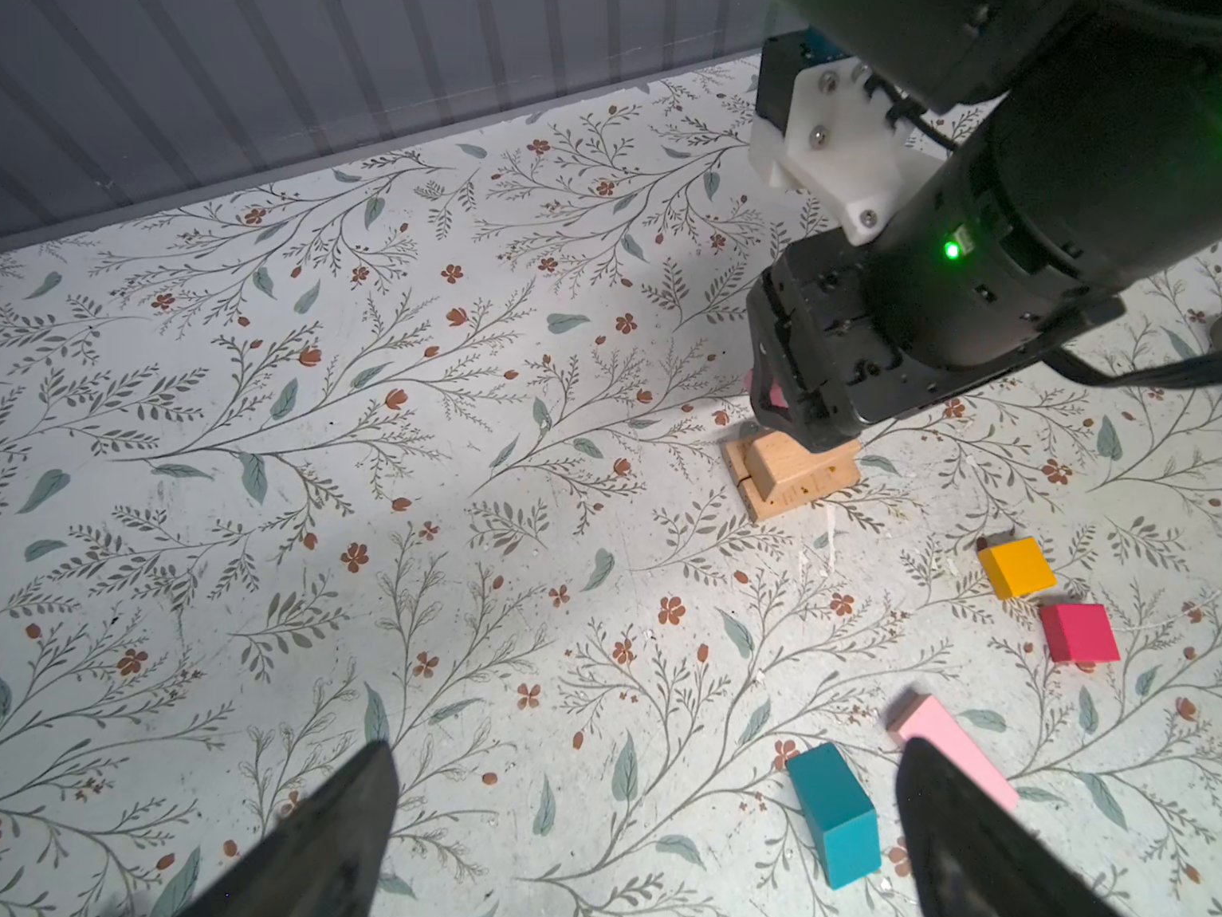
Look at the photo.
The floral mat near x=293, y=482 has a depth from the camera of 14 inches.
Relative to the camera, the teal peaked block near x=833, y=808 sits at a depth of 11 inches.
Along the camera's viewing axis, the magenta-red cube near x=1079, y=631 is 12 inches out.
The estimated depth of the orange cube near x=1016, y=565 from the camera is 13 inches.
